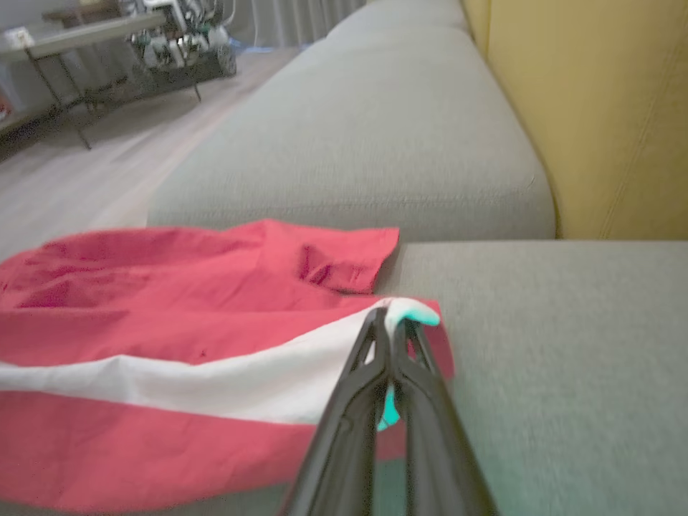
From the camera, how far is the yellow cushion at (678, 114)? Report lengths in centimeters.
Approximately 24.3 centimeters

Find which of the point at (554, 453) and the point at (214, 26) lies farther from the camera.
The point at (214, 26)

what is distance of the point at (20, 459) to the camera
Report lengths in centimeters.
Approximately 17.3 centimeters

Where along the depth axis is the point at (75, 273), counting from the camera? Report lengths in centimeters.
Approximately 26.2 centimeters

